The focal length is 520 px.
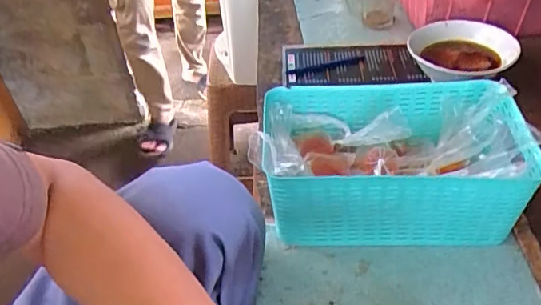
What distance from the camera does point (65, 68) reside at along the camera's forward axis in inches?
72.57

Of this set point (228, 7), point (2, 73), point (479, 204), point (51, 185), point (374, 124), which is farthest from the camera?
point (2, 73)

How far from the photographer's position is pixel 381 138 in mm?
606

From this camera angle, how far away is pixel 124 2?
161.9 cm

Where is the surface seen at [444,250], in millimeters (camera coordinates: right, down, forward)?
(194, 108, 580)

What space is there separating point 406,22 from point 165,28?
1.657 m

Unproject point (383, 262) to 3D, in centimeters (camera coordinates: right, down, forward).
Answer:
(12.3, 12.1, 57.2)

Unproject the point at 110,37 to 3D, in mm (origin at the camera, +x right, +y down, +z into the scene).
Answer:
(-527, -379, 1726)

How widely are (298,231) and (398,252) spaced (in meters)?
0.114

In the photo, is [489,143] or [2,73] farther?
[2,73]

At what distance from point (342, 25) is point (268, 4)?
0.189m

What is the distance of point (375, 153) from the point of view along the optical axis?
60.1 cm

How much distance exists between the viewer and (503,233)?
1.878 feet

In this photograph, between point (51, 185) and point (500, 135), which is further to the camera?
point (500, 135)

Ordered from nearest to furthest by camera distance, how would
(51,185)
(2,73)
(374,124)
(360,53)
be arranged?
(51,185) → (374,124) → (360,53) → (2,73)

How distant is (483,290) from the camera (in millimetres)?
529

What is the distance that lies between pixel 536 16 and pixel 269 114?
59.1cm

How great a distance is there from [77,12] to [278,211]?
1376 mm

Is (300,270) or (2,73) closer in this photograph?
(300,270)

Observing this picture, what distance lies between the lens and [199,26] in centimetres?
205.1

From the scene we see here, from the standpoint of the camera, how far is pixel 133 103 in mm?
1950

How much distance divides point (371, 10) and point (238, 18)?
40.8cm

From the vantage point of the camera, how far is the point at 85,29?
67.85 inches
